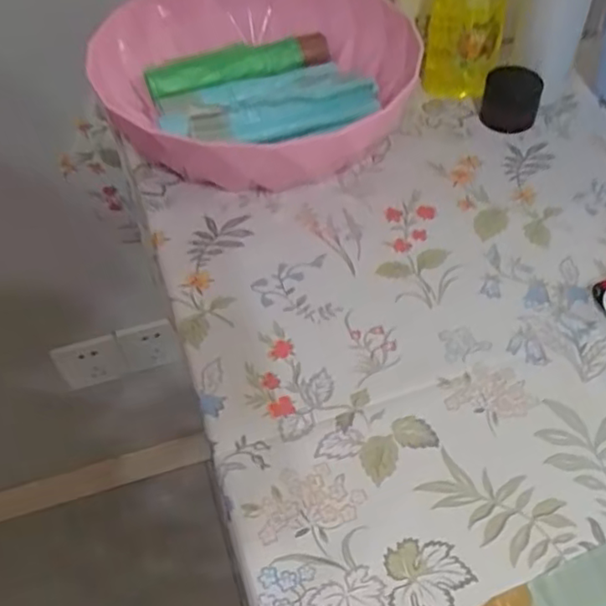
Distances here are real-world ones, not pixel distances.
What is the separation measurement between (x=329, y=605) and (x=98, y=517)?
0.96 m

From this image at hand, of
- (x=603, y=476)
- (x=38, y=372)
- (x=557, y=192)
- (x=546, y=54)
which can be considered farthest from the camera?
(x=38, y=372)

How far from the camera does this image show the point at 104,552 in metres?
1.14

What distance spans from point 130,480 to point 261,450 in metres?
0.86

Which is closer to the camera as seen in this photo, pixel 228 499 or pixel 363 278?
pixel 228 499

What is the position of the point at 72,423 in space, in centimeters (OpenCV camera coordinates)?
(-34.4, 18.4, 98.7)

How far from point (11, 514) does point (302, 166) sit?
3.016 ft

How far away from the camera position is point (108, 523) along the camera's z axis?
114.0 cm

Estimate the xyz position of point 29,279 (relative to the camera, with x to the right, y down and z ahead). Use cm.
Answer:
(-32.2, -2.4, 80.5)

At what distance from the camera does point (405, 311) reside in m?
0.41

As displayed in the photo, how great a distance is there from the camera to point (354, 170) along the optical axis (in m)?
0.50

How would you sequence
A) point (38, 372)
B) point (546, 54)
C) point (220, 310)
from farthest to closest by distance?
point (38, 372)
point (546, 54)
point (220, 310)

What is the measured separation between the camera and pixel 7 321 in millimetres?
837

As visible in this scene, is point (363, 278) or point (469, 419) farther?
point (363, 278)

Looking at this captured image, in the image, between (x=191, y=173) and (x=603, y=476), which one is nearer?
(x=603, y=476)

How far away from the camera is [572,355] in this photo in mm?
376

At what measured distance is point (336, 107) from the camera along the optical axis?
50.5 cm

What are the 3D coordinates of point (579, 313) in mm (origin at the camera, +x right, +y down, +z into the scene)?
(174, 7, 398)

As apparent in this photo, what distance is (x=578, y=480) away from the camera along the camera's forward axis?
0.32m

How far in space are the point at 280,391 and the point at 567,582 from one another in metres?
0.18

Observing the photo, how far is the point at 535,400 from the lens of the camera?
35.8 cm

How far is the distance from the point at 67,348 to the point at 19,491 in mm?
355

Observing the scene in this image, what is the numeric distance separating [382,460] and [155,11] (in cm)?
41.4
